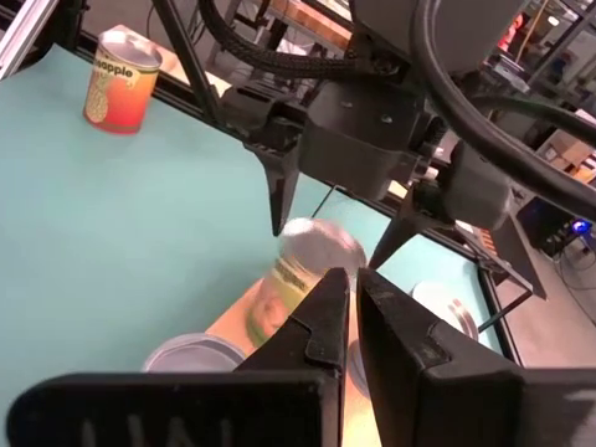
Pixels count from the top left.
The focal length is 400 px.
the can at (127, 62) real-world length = 0.115 meters
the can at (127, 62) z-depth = 0.435 meters
